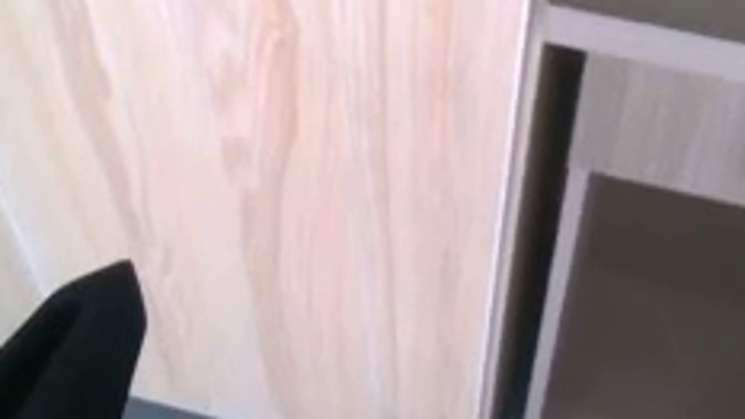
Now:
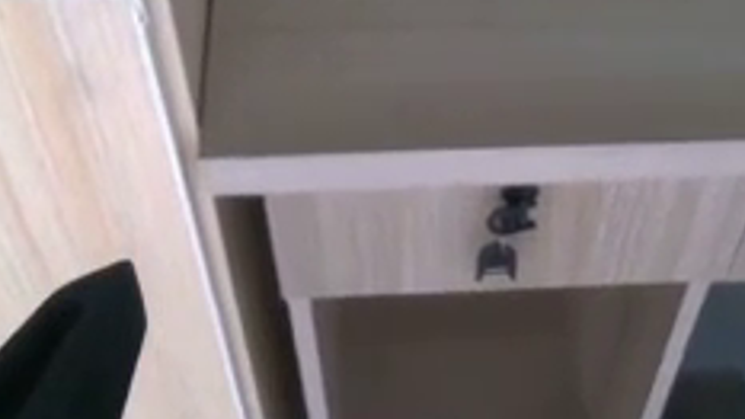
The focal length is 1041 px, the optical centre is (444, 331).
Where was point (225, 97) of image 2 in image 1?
out of view
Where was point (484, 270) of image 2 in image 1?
out of view
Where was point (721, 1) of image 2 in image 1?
out of view
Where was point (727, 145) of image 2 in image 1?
out of view
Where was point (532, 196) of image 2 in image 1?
out of view
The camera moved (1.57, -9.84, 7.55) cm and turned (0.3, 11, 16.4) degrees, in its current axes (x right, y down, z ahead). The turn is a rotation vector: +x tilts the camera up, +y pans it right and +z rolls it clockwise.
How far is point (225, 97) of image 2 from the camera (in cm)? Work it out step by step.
Same point in image 1: out of view, so can't triangulate
Estimated depth ≈ 58.0 cm
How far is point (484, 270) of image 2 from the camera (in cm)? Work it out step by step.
Same point in image 1: out of view, so can't triangulate
Estimated depth ≈ 68.3 cm
